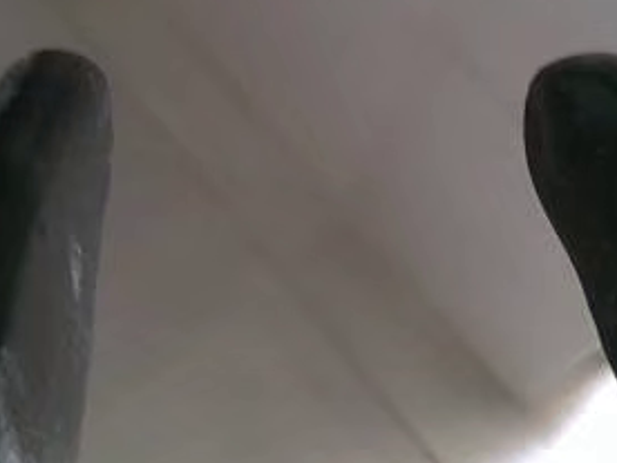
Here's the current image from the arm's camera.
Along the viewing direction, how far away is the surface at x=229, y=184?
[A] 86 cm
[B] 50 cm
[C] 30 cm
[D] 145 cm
[A] 86 cm
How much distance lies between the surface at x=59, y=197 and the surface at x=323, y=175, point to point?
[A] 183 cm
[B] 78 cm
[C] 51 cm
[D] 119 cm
[B] 78 cm
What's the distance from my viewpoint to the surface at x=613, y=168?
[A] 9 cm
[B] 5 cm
[A] 9 cm
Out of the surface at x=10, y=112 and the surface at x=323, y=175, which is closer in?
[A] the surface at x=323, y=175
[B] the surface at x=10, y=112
[B] the surface at x=10, y=112
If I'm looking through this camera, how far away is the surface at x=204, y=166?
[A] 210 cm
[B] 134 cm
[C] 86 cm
[C] 86 cm
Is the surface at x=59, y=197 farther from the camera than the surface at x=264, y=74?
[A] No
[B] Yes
[A] No
